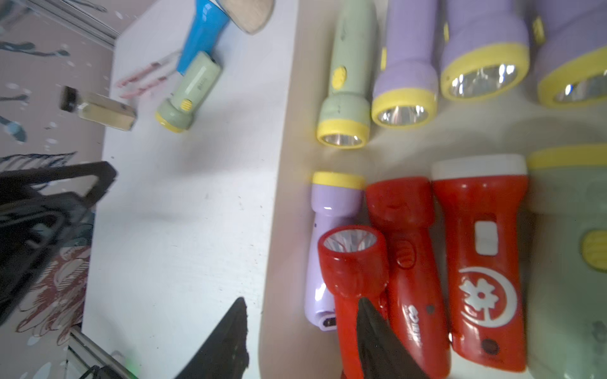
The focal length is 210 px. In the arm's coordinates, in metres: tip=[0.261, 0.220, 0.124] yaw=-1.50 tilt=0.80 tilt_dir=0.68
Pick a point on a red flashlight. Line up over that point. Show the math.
Red flashlight: at (352, 255)
Going straight down, the gripper lands at: (341, 284)
Error right in the image: about 0.009 m
Error up in the image: about 0.016 m
Image right, in the arm's axes = (cos(yaw), sin(yaw)) = (cos(-1.50), sin(-1.50)) = (0.071, -0.997)
Image up, in the arm's axes = (-sin(yaw), cos(yaw)) = (0.997, 0.071)
Move = error right * image right + error up * image up = 0.009 * (0.071, -0.997) + 0.016 * (0.997, 0.071) = (0.017, -0.008) m
Target = tip + move = (0.261, 0.220) + (0.017, -0.008) = (0.278, 0.212) m
Distance to move = sqrt(0.017^2 + (-0.008)^2) = 0.019 m
Lined up before the move (within 0.02 m)? 0.019 < 0.02, so yes
